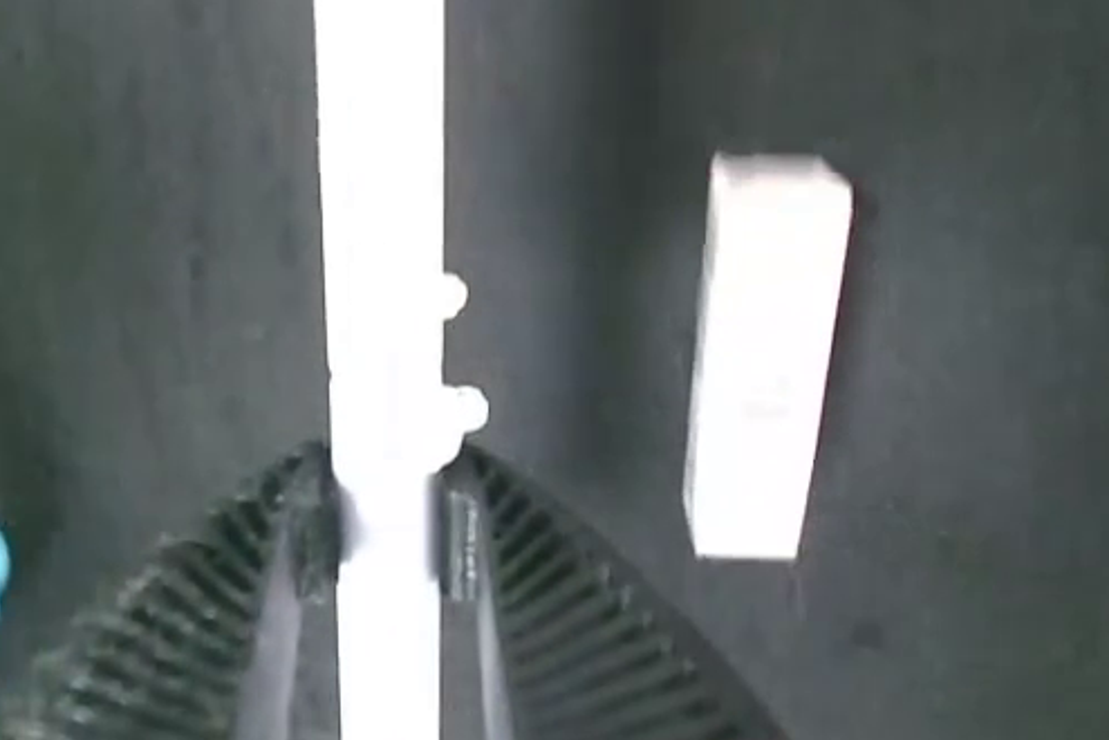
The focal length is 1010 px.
1. To remove the white pen located at (x=377, y=151) from the shot by discarding one half, right or left, which half goes? Answer in JSON.
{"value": "left"}
2. If the white pen located at (x=377, y=151) had been mistakenly moved to exactly where the white block located at (x=767, y=355) is, which way would it need to go back in the image, right or left? Answer in JSON.
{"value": "left"}
